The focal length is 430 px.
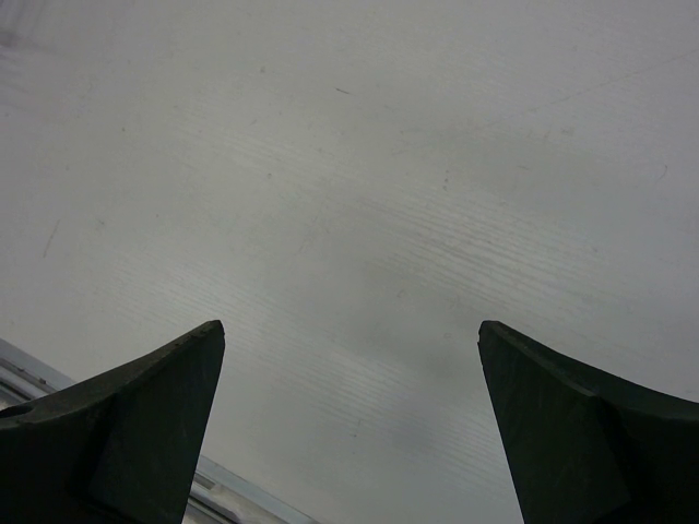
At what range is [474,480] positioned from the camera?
26.1 centimetres

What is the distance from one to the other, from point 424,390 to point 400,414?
0.02 meters

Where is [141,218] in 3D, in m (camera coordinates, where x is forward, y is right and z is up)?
(0.316, -0.158, 0.034)

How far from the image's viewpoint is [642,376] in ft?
0.82

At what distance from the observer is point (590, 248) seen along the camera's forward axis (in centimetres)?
26.0

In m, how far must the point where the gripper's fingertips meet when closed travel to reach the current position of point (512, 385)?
0.06

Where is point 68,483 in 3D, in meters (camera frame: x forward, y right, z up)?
(0.068, -0.046, -0.035)

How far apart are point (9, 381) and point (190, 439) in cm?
30.3

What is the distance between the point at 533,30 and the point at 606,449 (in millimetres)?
282

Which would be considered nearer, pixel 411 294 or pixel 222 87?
pixel 411 294

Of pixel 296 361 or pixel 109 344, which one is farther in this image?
pixel 109 344

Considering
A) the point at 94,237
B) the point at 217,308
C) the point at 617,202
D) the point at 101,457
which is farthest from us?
the point at 94,237

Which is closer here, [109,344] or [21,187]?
[109,344]

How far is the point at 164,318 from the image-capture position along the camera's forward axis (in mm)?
307

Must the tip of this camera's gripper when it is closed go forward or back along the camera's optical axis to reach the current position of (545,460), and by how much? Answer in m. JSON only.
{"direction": "back", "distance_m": 0.050}

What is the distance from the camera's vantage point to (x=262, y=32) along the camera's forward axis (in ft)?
1.02

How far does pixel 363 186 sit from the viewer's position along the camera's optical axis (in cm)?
28.8

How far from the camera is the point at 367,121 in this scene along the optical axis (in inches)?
11.46

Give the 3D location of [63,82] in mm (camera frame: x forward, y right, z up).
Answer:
(338, -232, 145)

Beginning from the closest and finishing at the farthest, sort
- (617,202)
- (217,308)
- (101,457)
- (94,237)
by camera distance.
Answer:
1. (101,457)
2. (617,202)
3. (217,308)
4. (94,237)

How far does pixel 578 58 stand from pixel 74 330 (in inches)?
15.70

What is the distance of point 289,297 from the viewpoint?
0.954 feet

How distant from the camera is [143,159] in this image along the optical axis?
0.32 metres

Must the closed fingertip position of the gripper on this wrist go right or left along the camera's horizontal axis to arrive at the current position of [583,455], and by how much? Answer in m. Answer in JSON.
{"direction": "right", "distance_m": 0.047}

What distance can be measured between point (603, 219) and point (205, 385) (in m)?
0.24

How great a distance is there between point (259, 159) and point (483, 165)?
15.3 cm

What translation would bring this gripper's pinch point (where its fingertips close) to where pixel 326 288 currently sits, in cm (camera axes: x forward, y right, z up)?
(13.8, -1.7, 0.7)
